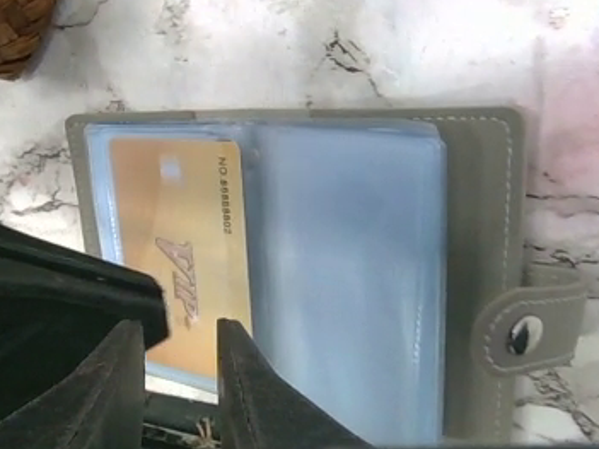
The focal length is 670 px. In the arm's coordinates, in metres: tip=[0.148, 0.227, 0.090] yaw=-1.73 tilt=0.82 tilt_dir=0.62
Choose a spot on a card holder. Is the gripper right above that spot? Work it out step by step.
Card holder: pixel (476, 244)
Where the gripper would land: (310, 261)
Error right in the picture: about 0.041 m
Error up in the picture: about 0.009 m
Picture right, in the arm's axes = (cos(yaw), sin(yaw)) = (cos(-1.73), sin(-1.73)) = (-0.159, -0.987)
Picture up, in the arm's axes = (-sin(yaw), cos(yaw)) = (0.987, -0.159)
Move = error right * picture right + error up * picture up = 0.041 * (-0.159, -0.987) + 0.009 * (0.987, -0.159) = (0.002, -0.042) m
New position = tip + move = (0.148, 0.227) + (0.002, -0.042) = (0.150, 0.185) m
Distance to move = sqrt(0.002^2 + (-0.042)^2) = 0.042 m
Lined up (within 0.02 m)? 0.042 >= 0.02, so no
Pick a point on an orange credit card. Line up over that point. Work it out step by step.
Orange credit card: pixel (186, 236)
Where the gripper would land: (310, 261)
Error right in the picture: about -0.049 m
Error up in the picture: about -0.002 m
Picture right, in the arm's axes = (cos(yaw), sin(yaw)) = (cos(-1.73), sin(-1.73)) = (-0.159, -0.987)
Picture up, in the arm's axes = (-sin(yaw), cos(yaw)) = (0.987, -0.159)
Move = error right * picture right + error up * picture up = -0.049 * (-0.159, -0.987) + (-0.002) * (0.987, -0.159) = (0.006, 0.049) m
New position = tip + move = (0.148, 0.227) + (0.006, 0.049) = (0.154, 0.276) m
Distance to move = sqrt(0.006^2 + 0.049^2) = 0.049 m
Lined up to begin with (within 0.02 m)? 0.049 >= 0.02, so no
